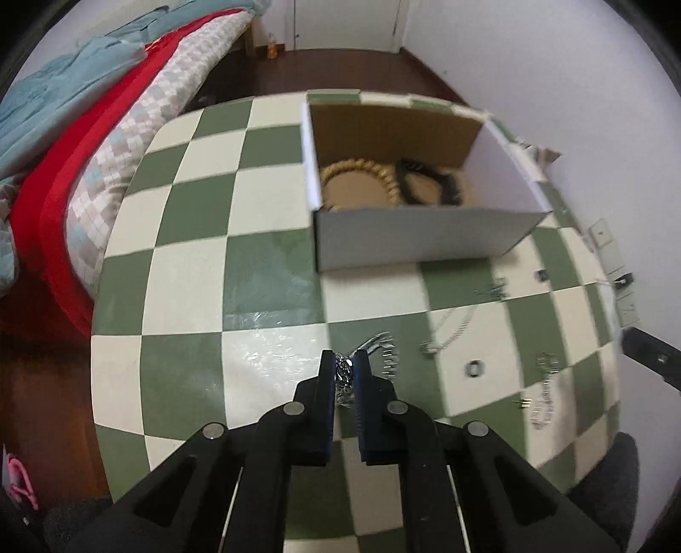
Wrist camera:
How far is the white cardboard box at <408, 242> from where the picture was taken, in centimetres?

16.9

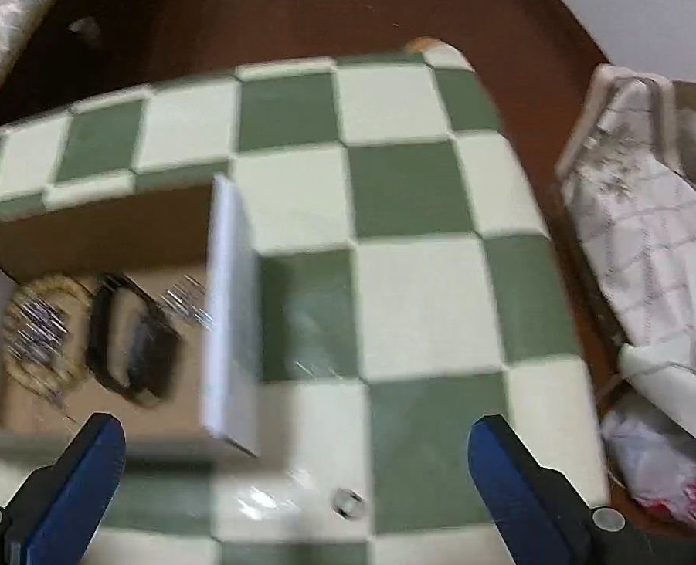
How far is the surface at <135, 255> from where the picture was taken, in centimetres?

25.9

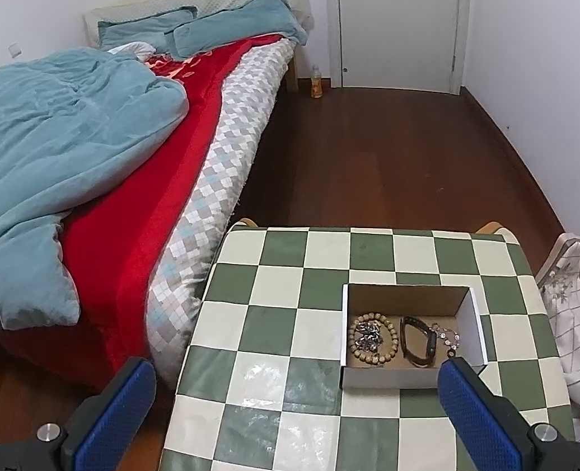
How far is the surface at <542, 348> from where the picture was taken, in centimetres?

40.3

